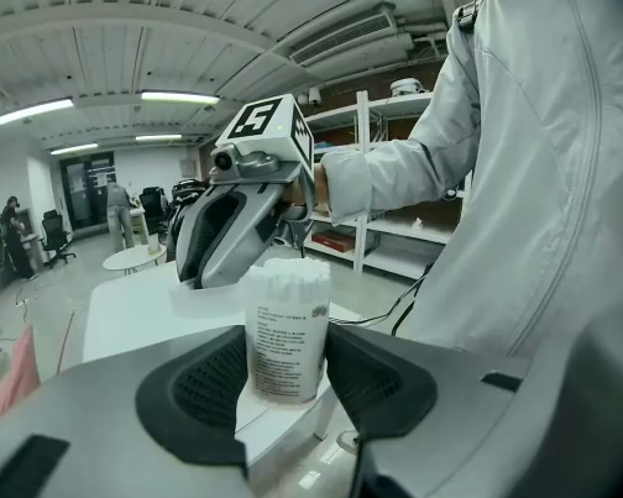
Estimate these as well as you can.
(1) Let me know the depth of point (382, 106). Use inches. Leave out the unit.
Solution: 68.2
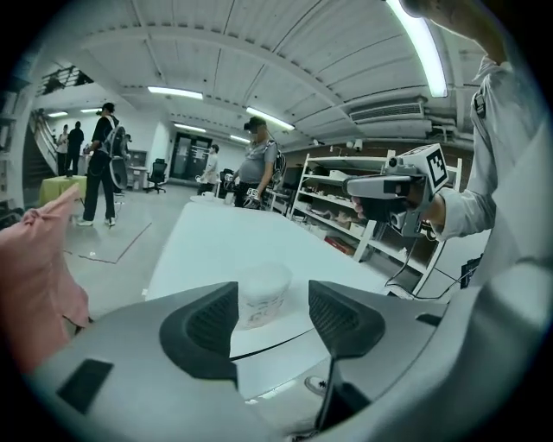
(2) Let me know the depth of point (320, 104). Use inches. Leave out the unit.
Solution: 90.1
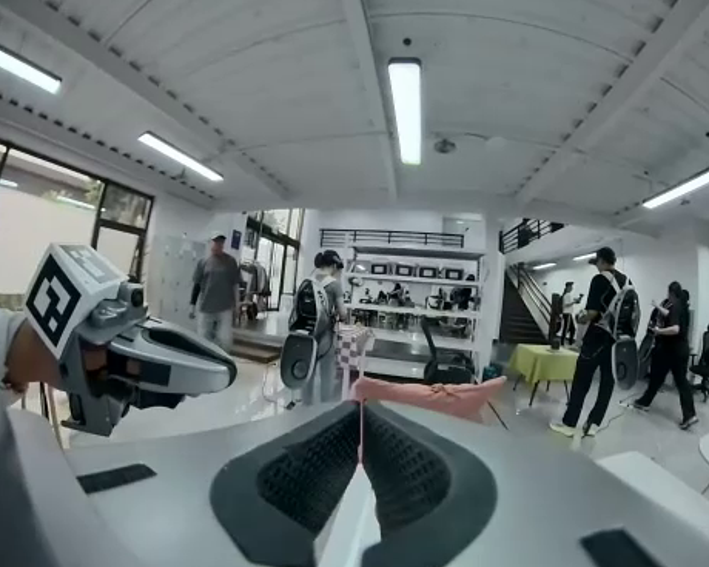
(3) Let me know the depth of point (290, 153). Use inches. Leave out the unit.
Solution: 115.0
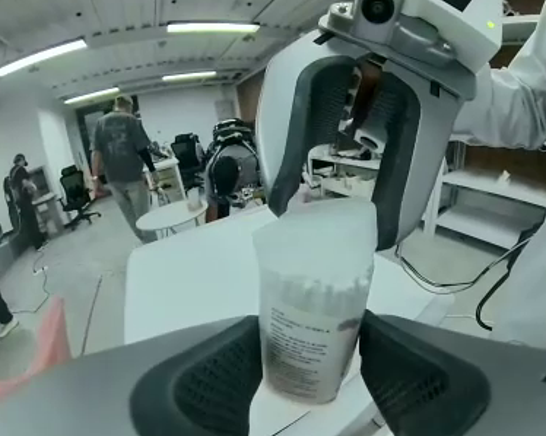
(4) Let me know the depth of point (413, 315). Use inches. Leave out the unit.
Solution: 13.8
